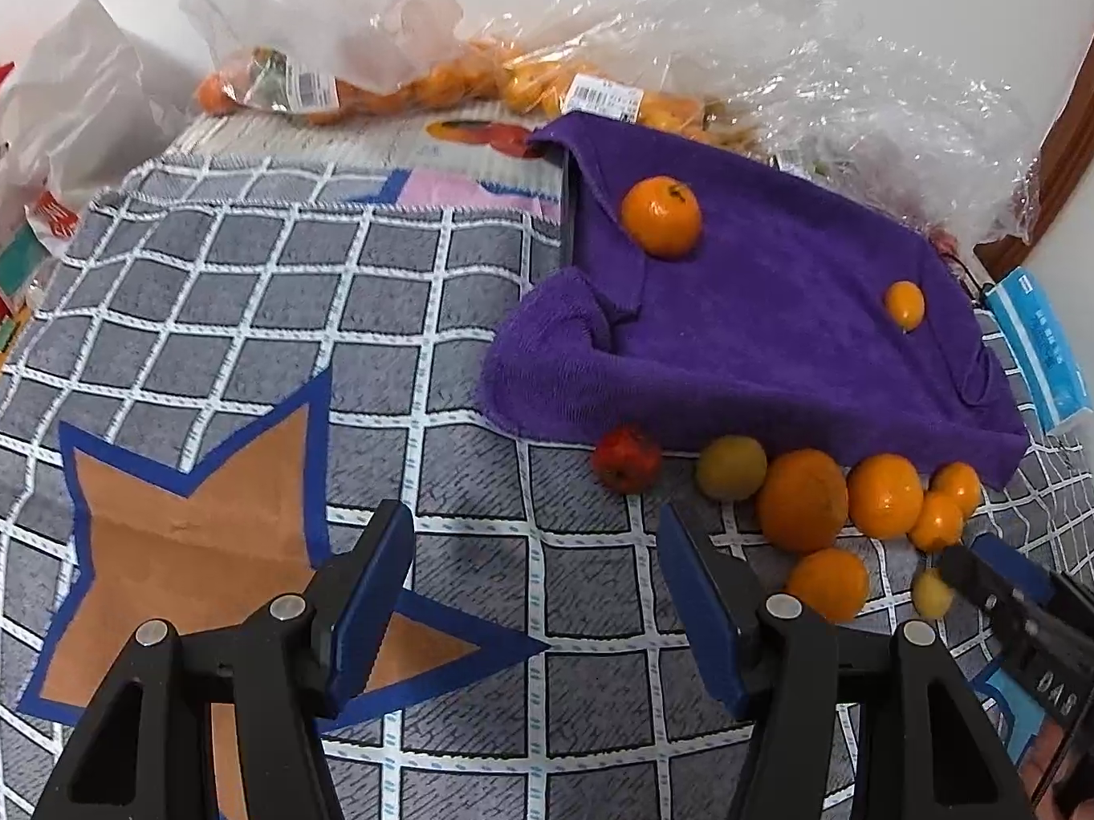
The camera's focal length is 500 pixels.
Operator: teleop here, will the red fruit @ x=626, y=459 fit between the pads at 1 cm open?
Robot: No
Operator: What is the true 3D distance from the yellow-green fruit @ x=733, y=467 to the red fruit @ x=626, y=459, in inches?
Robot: 1.6 in
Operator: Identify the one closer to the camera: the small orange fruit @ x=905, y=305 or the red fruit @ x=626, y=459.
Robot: The red fruit
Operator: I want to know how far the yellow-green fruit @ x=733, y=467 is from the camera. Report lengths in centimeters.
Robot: 16.9 cm
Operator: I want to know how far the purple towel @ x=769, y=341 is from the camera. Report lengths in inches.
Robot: 9.2 in
